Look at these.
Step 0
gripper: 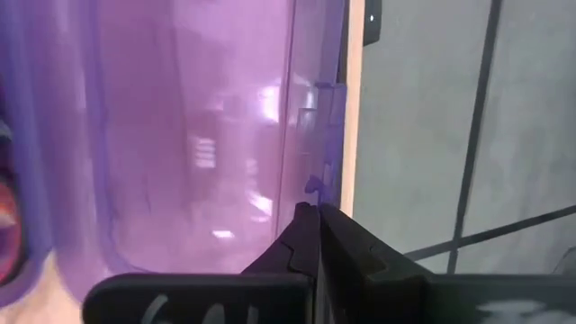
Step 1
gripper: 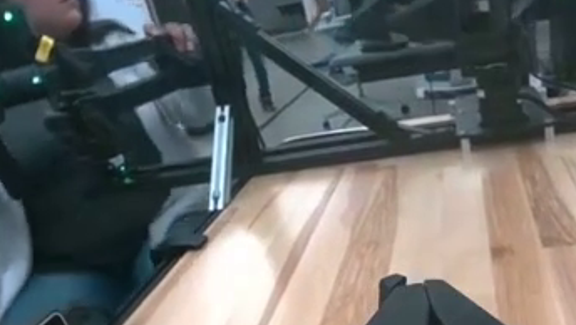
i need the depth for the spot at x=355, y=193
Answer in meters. 0.6
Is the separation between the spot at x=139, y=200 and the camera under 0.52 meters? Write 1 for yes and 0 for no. 0
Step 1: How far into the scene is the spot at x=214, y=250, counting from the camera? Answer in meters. 0.6
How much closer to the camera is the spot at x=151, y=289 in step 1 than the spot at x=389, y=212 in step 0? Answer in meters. 1.0
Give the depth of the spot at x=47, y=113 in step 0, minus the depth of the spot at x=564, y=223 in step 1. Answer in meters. -0.3
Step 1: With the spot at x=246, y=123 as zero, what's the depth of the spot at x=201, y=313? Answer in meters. -0.3
